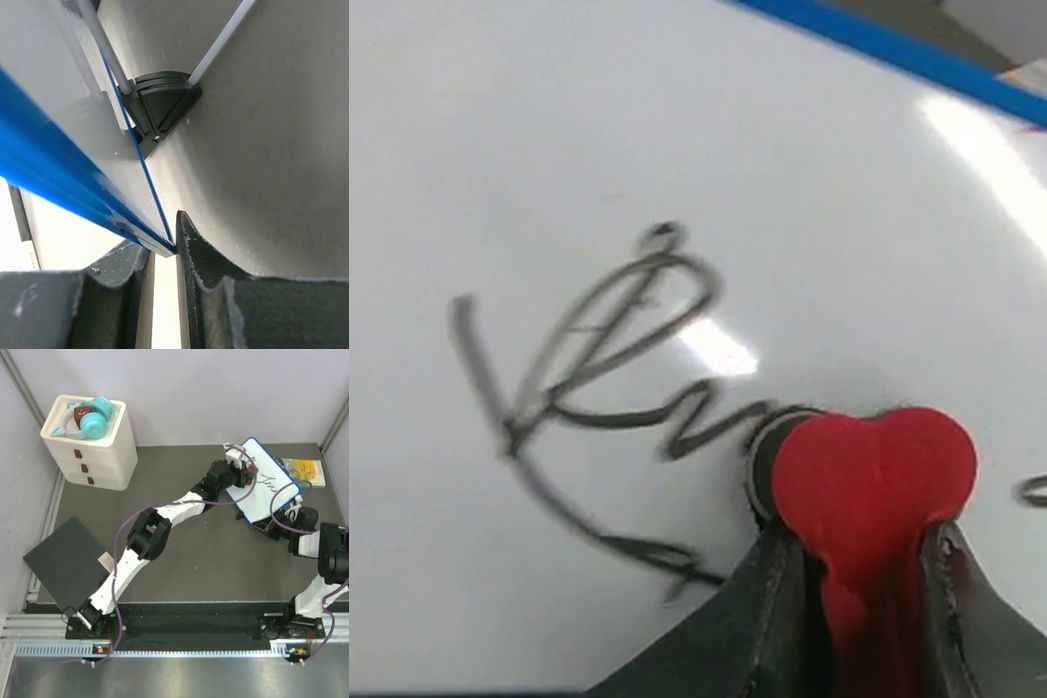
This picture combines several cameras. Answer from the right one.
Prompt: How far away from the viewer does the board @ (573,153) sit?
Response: The camera is 161 millimeters from the board @ (573,153).

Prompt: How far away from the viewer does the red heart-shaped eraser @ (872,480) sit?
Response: The camera is 126 millimeters from the red heart-shaped eraser @ (872,480).

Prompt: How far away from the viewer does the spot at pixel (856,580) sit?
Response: The camera is 124 millimeters from the spot at pixel (856,580).

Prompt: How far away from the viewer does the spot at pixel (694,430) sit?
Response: The camera is 152 millimeters from the spot at pixel (694,430).

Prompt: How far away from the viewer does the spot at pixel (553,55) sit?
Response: The camera is 164 millimeters from the spot at pixel (553,55).

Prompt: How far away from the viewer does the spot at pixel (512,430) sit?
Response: The camera is 151 millimeters from the spot at pixel (512,430).

